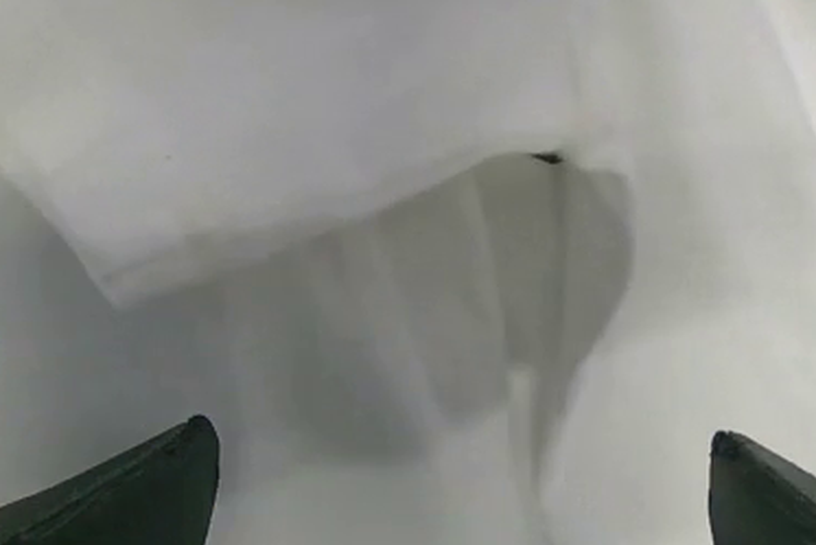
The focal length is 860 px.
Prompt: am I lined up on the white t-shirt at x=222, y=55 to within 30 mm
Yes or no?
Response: No

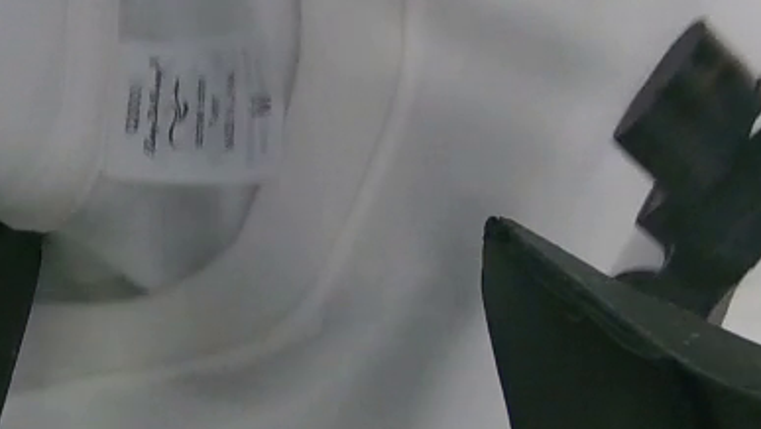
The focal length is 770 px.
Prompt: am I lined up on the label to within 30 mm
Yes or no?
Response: Yes

